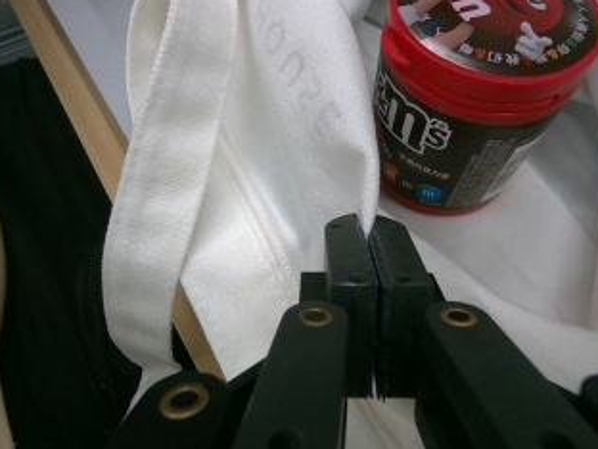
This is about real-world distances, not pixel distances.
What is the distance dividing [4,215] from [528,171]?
0.302 m

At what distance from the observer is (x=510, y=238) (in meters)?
0.164

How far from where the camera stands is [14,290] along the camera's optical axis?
0.247 meters

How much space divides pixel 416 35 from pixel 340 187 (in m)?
0.049

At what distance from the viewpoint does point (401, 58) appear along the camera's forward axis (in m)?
0.120

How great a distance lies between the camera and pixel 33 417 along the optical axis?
0.216 metres

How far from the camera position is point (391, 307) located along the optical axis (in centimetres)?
7.7

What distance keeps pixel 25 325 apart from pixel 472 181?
24.2 cm

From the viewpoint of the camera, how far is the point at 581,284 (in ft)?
0.505

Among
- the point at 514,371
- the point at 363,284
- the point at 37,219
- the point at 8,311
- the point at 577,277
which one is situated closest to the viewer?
the point at 514,371

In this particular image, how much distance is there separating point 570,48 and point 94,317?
0.252 metres

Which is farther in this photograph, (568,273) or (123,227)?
(568,273)

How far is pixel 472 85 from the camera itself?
0.363 ft

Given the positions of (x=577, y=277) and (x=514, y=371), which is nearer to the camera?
(x=514, y=371)

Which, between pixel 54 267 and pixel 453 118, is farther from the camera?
pixel 54 267

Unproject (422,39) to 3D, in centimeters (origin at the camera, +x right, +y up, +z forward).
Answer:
(3.5, 5.2, 11.5)

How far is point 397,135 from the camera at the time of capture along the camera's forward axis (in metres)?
0.145

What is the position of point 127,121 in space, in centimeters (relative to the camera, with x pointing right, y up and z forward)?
(-8.3, 5.0, 20.6)

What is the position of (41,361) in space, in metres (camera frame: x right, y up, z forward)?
(-0.136, -0.073, 0.229)

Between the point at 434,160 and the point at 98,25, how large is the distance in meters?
0.201

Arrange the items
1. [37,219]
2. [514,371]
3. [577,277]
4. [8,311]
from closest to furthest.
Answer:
[514,371], [577,277], [8,311], [37,219]

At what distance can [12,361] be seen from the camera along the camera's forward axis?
230mm

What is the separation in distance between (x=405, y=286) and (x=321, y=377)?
1.05 inches
